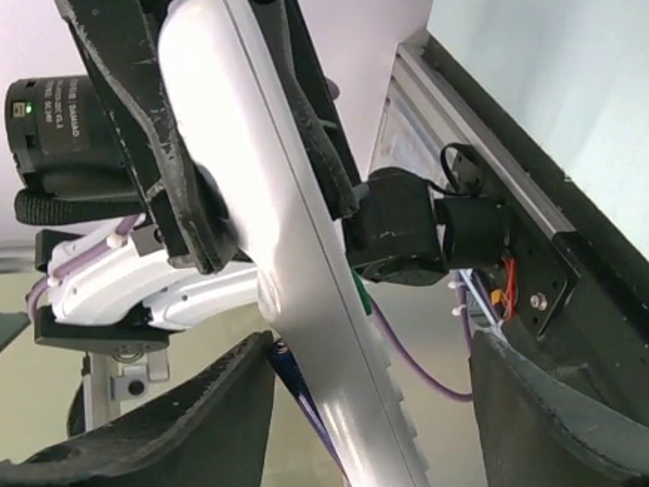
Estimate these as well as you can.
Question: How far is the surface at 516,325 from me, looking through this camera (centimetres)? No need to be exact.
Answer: I'd estimate 49 cm.

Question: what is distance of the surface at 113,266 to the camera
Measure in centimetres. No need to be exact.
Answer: It's roughly 43 cm from the lens.

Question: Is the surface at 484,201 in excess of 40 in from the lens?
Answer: no

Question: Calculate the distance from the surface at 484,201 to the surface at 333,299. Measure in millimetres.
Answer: approx 401 mm

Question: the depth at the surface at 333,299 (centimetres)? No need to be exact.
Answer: 12 cm or so.

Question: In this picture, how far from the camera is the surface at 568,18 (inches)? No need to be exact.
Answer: 17 in or so.

